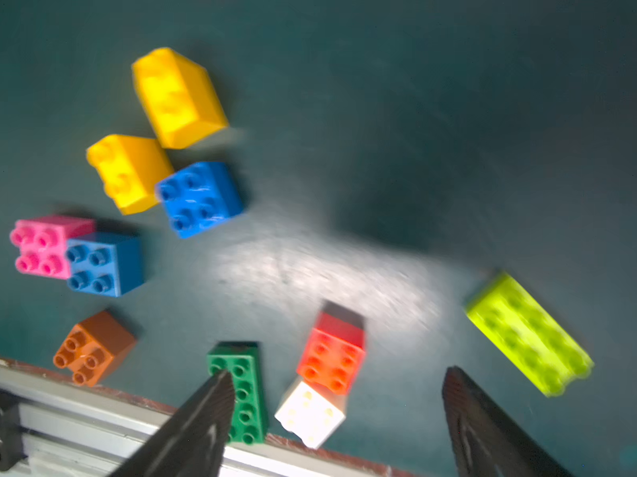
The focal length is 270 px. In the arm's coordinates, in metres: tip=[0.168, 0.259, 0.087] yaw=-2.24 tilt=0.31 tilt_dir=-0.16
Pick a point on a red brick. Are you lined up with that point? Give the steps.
Red brick: at (333, 356)
Going straight down, the gripper lands at: (349, 297)
Offset right in the picture ≈ -0.007 m
Offset up in the picture ≈ -0.028 m
Picture right, in the arm's axes = (cos(yaw), sin(yaw)) = (cos(-2.24), sin(-2.24)) = (-0.620, -0.784)
Picture up, in the arm's axes = (-sin(yaw), cos(yaw)) = (0.784, -0.620)
Move = offset right × picture right + offset up × picture up = -0.007 × (-0.620, -0.784) + (-0.028) × (0.784, -0.620) = (-0.018, 0.023) m
New position = tip + move = (0.168, 0.259) + (-0.018, 0.023) = (0.150, 0.282) m
Length of the move = √((-0.018)² + 0.023²) = 0.029 m
Lined up (within 0.02 m)? 0.029 ≥ 0.02, so no
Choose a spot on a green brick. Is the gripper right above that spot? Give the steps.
Green brick: at (243, 396)
Going straight down, the gripper lands at: (349, 297)
Offset right in the picture ≈ -0.071 m
Offset up in the picture ≈ -0.069 m
Picture right, in the arm's axes = (cos(yaw), sin(yaw)) = (cos(-2.24), sin(-2.24)) = (-0.620, -0.784)
Picture up, in the arm's axes = (-sin(yaw), cos(yaw)) = (0.784, -0.620)
Move = offset right × picture right + offset up × picture up = -0.071 × (-0.620, -0.784) + (-0.069) × (0.784, -0.620) = (-0.010, 0.098) m
New position = tip + move = (0.168, 0.259) + (-0.010, 0.098) = (0.158, 0.357) m
Length of the move = √((-0.010)² + 0.098²) = 0.099 m
Lined up (within 0.02 m)? 0.099 ≥ 0.02, so no
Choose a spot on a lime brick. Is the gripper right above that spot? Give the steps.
Lime brick: at (528, 334)
Going straight down, the gripper lands at: (349, 297)
Offset right in the picture ≈ 0.100 m
Offset up in the picture ≈ -0.010 m
Picture right, in the arm's axes = (cos(yaw), sin(yaw)) = (cos(-2.24), sin(-2.24)) = (-0.620, -0.784)
Picture up, in the arm's axes = (-sin(yaw), cos(yaw)) = (0.784, -0.620)
Move = offset right × picture right + offset up × picture up = 0.100 × (-0.620, -0.784) + (-0.010) × (0.784, -0.620) = (-0.070, -0.072) m
New position = tip + move = (0.168, 0.259) + (-0.070, -0.072) = (0.098, 0.187) m
Length of the move = √((-0.070)² + (-0.072)²) = 0.100 m
Lined up (within 0.02 m)? 0.100 ≥ 0.02, so no
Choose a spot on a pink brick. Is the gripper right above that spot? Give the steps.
Pink brick: at (40, 245)
Going straight down, the gripper lands at: (349, 297)
Offset right in the picture ≈ -0.189 m
Offset up in the picture ≈ 0.030 m
Picture right, in the arm's axes = (cos(yaw), sin(yaw)) = (cos(-2.24), sin(-2.24)) = (-0.620, -0.784)
Picture up, in the arm's axes = (-sin(yaw), cos(yaw)) = (0.784, -0.620)
Move = offset right × picture right + offset up × picture up = -0.189 × (-0.620, -0.784) + 0.030 × (0.784, -0.620) = (0.141, 0.130) m
New position = tip + move = (0.168, 0.259) + (0.141, 0.130) = (0.309, 0.389) m
Length of the move = √(0.141² + 0.130²) = 0.192 m
Lined up (within 0.02 m)? 0.192 ≥ 0.02, so no
